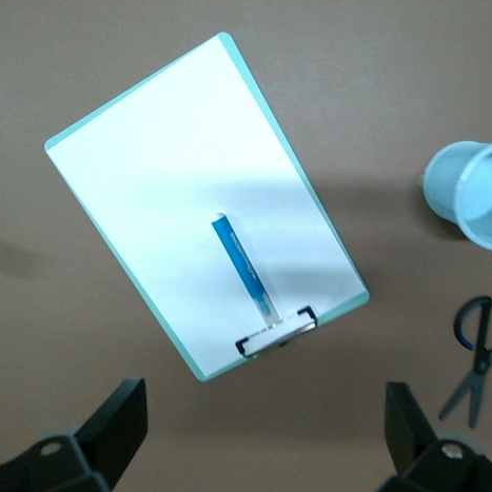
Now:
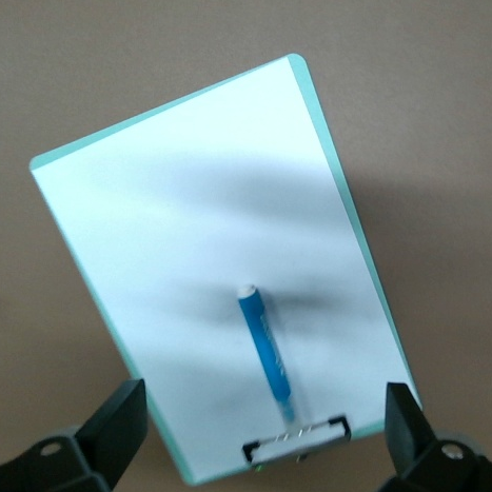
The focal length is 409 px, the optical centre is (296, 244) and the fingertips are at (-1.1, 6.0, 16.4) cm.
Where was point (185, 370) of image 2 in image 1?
[183, 287]
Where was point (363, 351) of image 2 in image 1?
[314, 251]
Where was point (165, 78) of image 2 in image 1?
[132, 66]
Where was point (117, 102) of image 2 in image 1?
[100, 89]
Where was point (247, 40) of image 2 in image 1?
[186, 28]
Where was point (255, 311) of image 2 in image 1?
[226, 231]
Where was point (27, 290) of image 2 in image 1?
[56, 244]
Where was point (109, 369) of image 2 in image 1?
[126, 297]
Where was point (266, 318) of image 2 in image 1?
[235, 235]
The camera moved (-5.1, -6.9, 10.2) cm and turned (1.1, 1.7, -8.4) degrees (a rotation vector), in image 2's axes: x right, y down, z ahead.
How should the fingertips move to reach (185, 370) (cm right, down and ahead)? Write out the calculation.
Match in image 1: (183, 287)
Lens distortion: small
Corrected for the turn = (183, 287) rotated by (-1.1, -1.7, 8.4) degrees = (164, 277)
Parallax in y = 277 − 370 = -93 px
Pixels from centre = 277 − 244 = 33 px
Depth = (focal length × move down − pixels from centre × move ahead) / parallax = (409 × (-6.9) − 33 × 10.2) / (-93) = (-2822.1 − 336.6) / (-93) = -3158.7 / (-93) = 34.0 cm
Right of the camera = (x − centre x) × depth / focal length = (185 − 296) × 34.0 / 409 = -9.2 cm
Down from the camera = (y − centre y) × depth / focal length = (370 − 244) × 34.0 / 409 = 10.5 cm
From the fingertips = (right, down, depth) − fingertips = (-9.2, 10.5, 34.0) − (-1.1, 6.0, 16.4) = (-8.1, 4.5, 17.6) cm
Would closing now pinch that exact spot? no
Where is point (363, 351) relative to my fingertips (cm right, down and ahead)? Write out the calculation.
Match in image 1: (314, 251)
Lens distortion: small
Corrected for the turn = (314, 251) rotated by (-1.1, -1.7, 8.4) degrees = (300, 260)
Parallax in y = 260 − 351 = -91 px
Pixels from centre = 260 − 244 = 16 px
Depth = (focal length × move down − pixels from centre × move ahead) / parallax = (409 × (-6.9) − 16 × 10.2) / (-91) = (-2822.1 − 163.2) / (-91) = -2985.3 / (-91) = 32.8 cm
Right of the camera = (x − centre x) × depth / focal length = (363 − 296) × 32.8 / 409 = 5.4 cm
Down from the camera = (y − centre y) × depth / focal length = (351 − 244) × 32.8 / 409 = 8.6 cm
From the fingertips = (right, down, depth) − fingertips = (5.4, 8.6, 32.8) − (-1.1, 6.0, 16.4) = (6.5, 2.6, 16.4) cm
Would closing now pinch that exact spot? no
